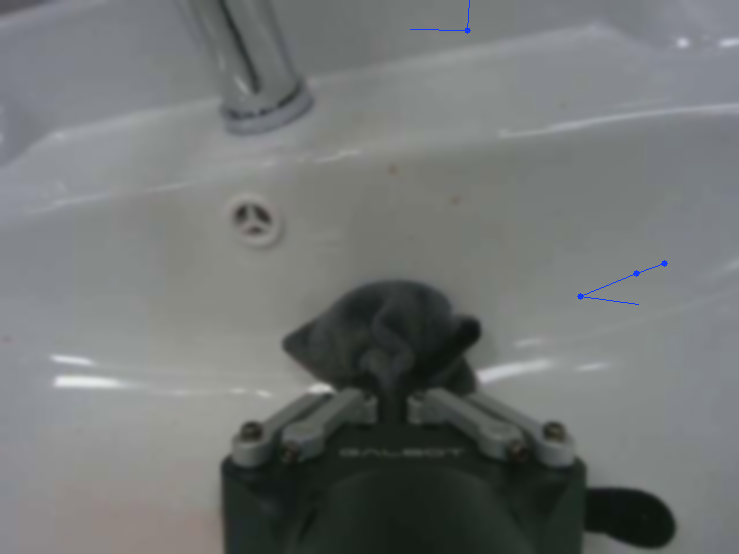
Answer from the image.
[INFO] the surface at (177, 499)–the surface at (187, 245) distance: 134 mm
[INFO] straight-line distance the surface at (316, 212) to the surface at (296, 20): 112 mm
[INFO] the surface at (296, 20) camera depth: 240 mm
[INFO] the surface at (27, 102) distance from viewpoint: 294 mm
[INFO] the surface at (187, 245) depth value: 233 mm
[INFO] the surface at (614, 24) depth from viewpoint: 221 mm
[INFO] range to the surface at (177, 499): 237 mm
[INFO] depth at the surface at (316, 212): 212 mm
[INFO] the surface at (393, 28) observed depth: 242 mm
